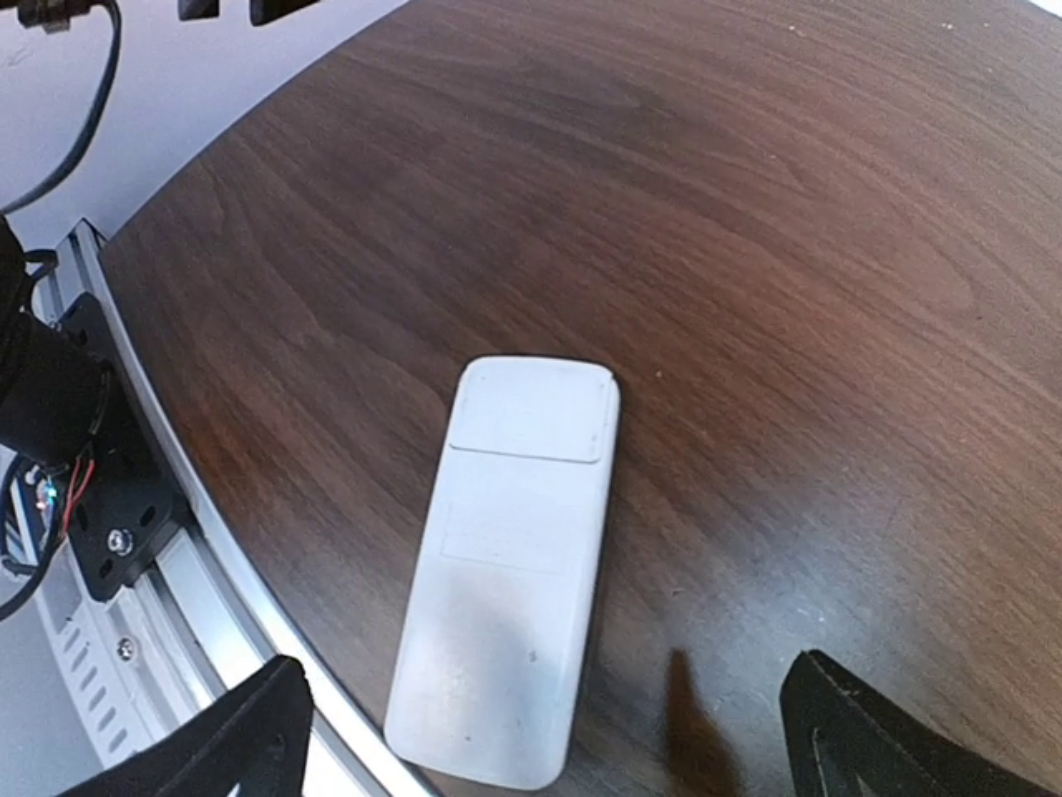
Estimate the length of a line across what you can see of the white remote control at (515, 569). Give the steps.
Real size ≈ 5.3 cm
Opposite edges: (420, 551), (595, 584)
Size in pixels = √((595 − 420)² + (584 − 551)²) = 178 px
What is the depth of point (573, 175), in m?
0.24
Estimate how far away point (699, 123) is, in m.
0.25
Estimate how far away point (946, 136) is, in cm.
22.3
